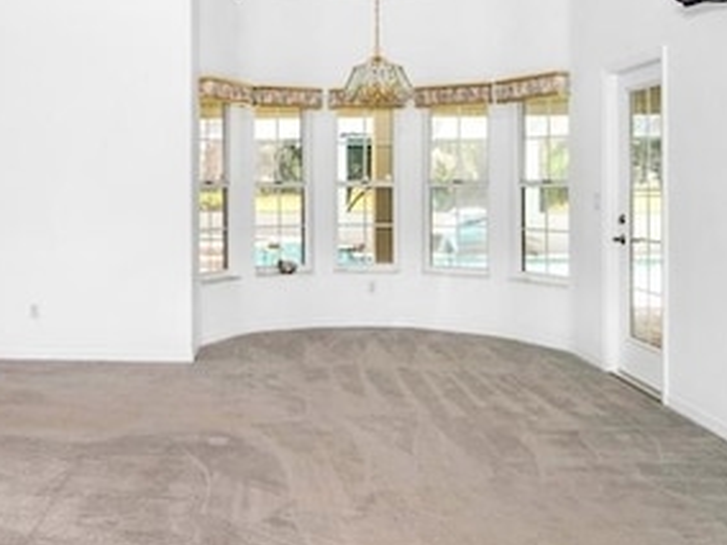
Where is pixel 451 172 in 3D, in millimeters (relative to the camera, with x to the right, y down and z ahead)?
(767, -981, 6847)

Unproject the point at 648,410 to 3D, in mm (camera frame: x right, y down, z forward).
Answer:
(1581, 760, 4679)

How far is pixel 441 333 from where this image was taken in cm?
671

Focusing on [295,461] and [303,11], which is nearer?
[295,461]

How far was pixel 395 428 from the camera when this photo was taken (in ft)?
13.5

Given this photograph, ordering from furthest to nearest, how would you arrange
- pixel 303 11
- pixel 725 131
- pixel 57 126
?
1. pixel 303 11
2. pixel 57 126
3. pixel 725 131

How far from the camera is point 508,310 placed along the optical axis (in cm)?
665

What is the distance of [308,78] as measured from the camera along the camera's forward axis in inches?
256

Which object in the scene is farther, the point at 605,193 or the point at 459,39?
the point at 459,39

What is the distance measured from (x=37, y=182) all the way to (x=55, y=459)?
95.3 inches

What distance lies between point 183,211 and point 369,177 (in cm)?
233

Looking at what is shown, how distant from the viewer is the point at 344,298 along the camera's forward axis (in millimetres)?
6836

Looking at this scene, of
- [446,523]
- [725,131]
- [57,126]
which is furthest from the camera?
[57,126]

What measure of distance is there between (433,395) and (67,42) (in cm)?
360

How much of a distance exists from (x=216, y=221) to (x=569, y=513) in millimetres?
3801

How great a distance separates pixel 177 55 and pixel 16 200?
1668 millimetres

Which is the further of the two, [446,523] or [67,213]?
[67,213]

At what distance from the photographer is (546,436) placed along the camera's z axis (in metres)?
4.14

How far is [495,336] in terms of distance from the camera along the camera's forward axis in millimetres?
6663

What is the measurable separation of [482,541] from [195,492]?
1.16 metres

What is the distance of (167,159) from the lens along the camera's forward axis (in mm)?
4952

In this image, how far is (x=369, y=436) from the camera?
3.98 metres

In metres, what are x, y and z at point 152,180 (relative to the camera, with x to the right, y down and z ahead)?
(-1.60, -0.69, 4.96)
